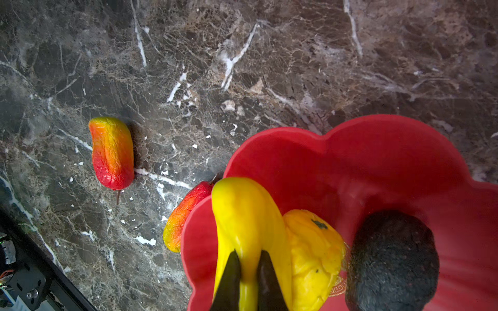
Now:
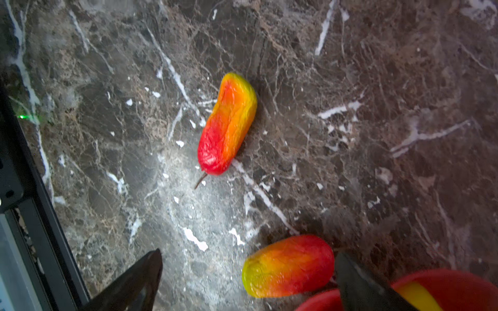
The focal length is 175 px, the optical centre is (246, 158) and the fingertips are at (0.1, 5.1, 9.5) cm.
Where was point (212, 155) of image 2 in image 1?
[105, 175]
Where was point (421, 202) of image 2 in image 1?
[263, 104]
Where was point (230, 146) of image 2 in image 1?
[112, 162]
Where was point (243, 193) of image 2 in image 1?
[155, 187]
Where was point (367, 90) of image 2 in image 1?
[184, 61]
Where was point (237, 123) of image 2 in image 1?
[108, 145]
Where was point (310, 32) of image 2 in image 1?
[135, 56]
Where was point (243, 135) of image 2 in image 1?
[125, 149]
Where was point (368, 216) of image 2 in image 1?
[236, 142]
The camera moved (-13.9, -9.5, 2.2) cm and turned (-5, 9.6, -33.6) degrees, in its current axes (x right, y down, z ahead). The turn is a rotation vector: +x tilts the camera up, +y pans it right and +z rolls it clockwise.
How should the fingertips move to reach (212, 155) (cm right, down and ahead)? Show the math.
Match in image 1: (105, 175)
Lens distortion: small
Without the rotation = (105, 175) rotated by (5, -9.6, 33.6) degrees = (69, 57)
Shift in x = 69 - 212 = -143 px
Pixels from centre = 69 - 246 = -177 px
Depth = (focal length × move right - pixels from centre × move ahead) / shift = (175 × (-13.9) - (-177) × 2.2) / (-143) = (-2432.5 - (-389.4)) / (-143) = -2043.1 / (-143) = 14.3 cm
Right of the camera = (x - centre x) × depth / focal length = (212 - 246) × 14.3 / 175 = -2.8 cm
Down from the camera = (y - centre y) × depth / focal length = (155 - 158) × 14.3 / 175 = -0.2 cm
From the fingertips = (right, down, depth) - fingertips = (-2.8, -0.2, 14.3) - (0.1, 5.1, 9.5) = (-2.9, -5.3, 4.8) cm
Would the fingertips close on that exact spot? no
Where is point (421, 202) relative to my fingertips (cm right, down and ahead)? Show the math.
Match in image 1: (263, 104)
Lens distortion: small
Without the rotation = (263, 104) rotated by (5, -9.6, 33.6) degrees = (267, 99)
Shift in x = 267 - 421 = -154 px
Pixels from centre = 267 - 246 = 21 px
Depth = (focal length × move right - pixels from centre × move ahead) / shift = (175 × (-13.9) - 21 × 2.2) / (-154) = (-2432.5 - 46.2) / (-154) = -2478.7 / (-154) = 16.1 cm
Right of the camera ≈ 16.2 cm
Down from the camera ≈ 3.8 cm
From the fingertips = (right, down, depth) - fingertips = (16.2, 3.8, 16.1) - (0.1, 5.1, 9.5) = (16.1, -1.3, 6.6) cm
Would the fingertips close on that exact spot? no
